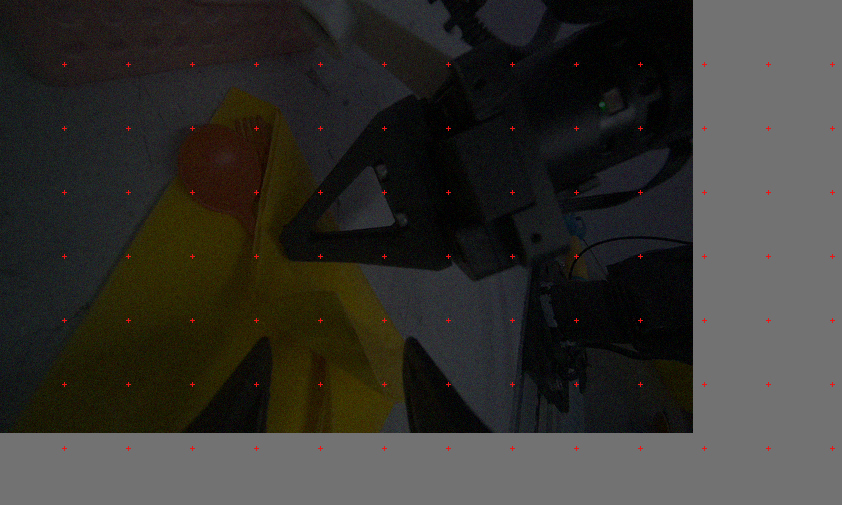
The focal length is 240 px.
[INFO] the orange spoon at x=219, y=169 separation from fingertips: 4 inches.
